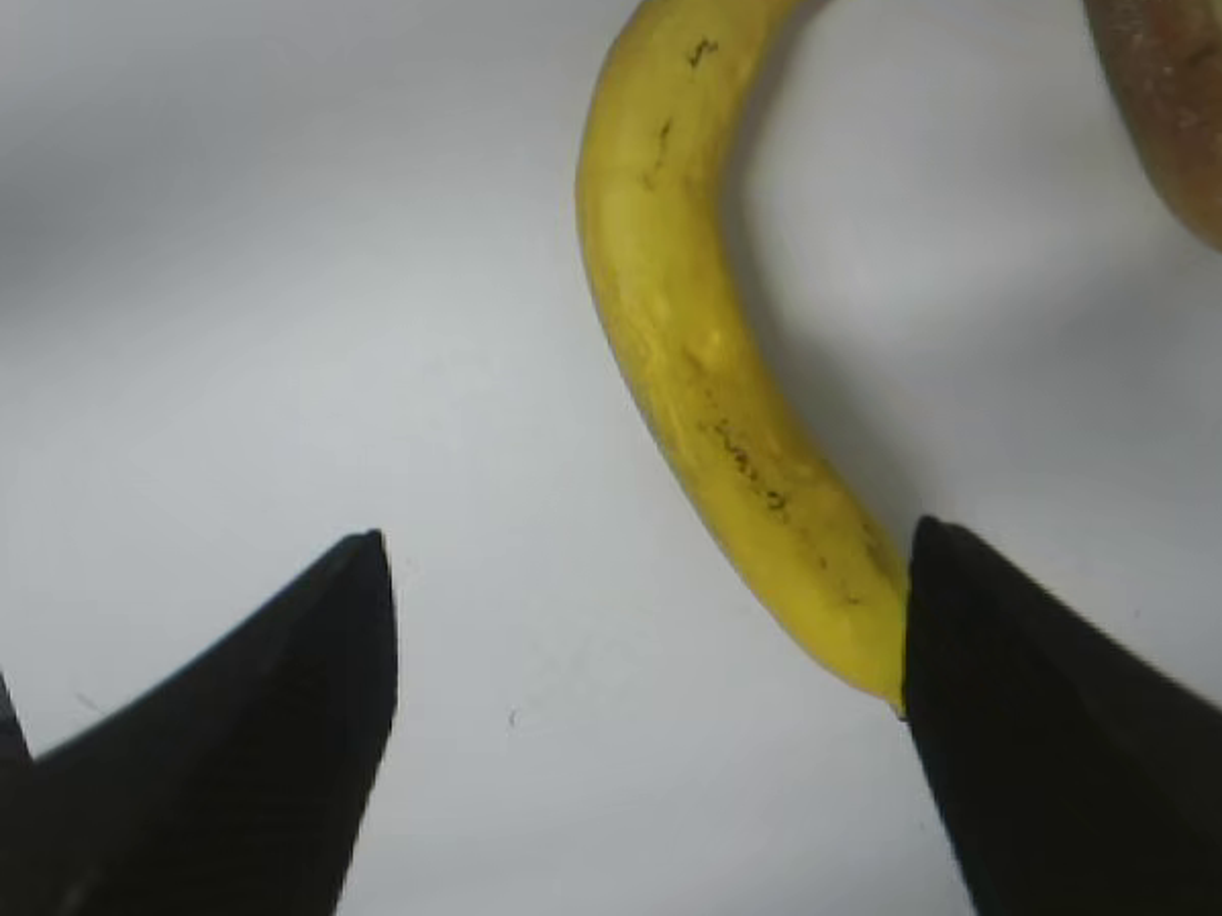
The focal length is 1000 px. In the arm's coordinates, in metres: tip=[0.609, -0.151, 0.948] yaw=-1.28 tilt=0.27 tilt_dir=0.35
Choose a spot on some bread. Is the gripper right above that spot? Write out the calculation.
Bread: at (1204, 80)
Spot straight below the gripper: (647, 418)
Offset right in the picture ≈ 0.118 m
Offset up in the picture ≈ 0.075 m
Picture right, in the arm's axes = (cos(yaw), sin(yaw)) = (cos(-1.28), sin(-1.28)) = (0.287, -0.958)
Picture up, in the arm's axes = (-sin(yaw), cos(yaw)) = (0.958, 0.287)
Move = offset right × picture right + offset up × picture up = 0.118 × (0.287, -0.958) + 0.075 × (0.958, 0.287) = (0.106, -0.092) m
New position = tip + move = (0.609, -0.151) + (0.106, -0.092) = (0.715, -0.243) m
Length of the move = √(0.106² + (-0.092)²) = 0.140 m
Lined up (within 0.02 m)? 0.140 ≥ 0.02, so no
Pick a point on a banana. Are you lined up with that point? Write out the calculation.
Banana: at (704, 345)
Spot straight below the gripper: (647, 418)
Offset right in the picture ≈ 0.014 m
Offset up in the picture ≈ 0.018 m
Picture right, in the arm's axes = (cos(yaw), sin(yaw)) = (cos(-1.28), sin(-1.28)) = (0.287, -0.958)
Picture up, in the arm's axes = (-sin(yaw), cos(yaw)) = (0.958, 0.287)
Move = offset right × picture right + offset up × picture up = 0.014 × (0.287, -0.958) + 0.018 × (0.958, 0.287) = (0.021, -0.008) m
New position = tip + move = (0.609, -0.151) + (0.021, -0.008) = (0.630, -0.159) m
Length of the move = √(0.021² + (-0.008)²) = 0.022 m
Lined up (within 0.02 m)? 0.022 ≥ 0.02, so no
